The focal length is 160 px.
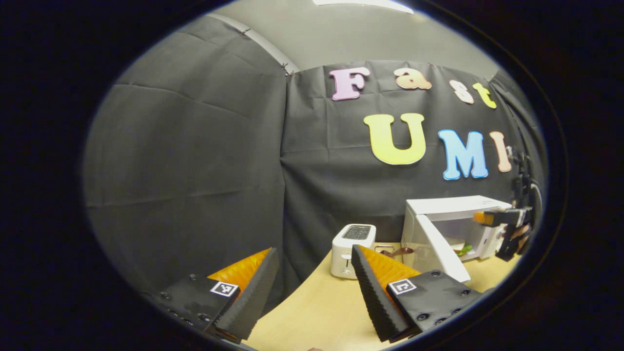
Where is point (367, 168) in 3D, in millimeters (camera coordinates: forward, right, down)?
(770, 283, -57)

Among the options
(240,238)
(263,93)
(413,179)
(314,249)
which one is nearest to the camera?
(240,238)

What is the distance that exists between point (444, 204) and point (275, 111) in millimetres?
1050

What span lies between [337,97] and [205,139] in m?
0.828

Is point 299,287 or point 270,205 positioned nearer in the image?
point 299,287

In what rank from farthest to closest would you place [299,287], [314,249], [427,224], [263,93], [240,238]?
[314,249] → [263,93] → [240,238] → [299,287] → [427,224]

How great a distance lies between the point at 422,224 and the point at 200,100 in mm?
944

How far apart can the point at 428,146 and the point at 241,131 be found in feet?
3.157

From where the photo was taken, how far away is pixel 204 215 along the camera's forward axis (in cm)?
47.5

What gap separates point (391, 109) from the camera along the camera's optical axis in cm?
75.5

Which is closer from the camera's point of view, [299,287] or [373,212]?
[299,287]

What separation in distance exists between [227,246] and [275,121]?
31.87 inches

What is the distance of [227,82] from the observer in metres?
0.553

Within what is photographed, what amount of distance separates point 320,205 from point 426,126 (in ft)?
2.650

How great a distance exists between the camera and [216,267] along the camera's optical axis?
45.5cm

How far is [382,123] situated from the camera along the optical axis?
75.9cm

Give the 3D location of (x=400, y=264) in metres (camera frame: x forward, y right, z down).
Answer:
(0.091, 0.069, 0.077)

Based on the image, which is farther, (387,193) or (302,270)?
(302,270)

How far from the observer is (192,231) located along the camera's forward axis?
1.363 feet

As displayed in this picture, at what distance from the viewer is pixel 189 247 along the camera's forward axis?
38.4 cm

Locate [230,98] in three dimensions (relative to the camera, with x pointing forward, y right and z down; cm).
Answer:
(58.8, -40.0, -44.1)

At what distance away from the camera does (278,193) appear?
0.850 meters

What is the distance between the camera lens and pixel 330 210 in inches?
33.04
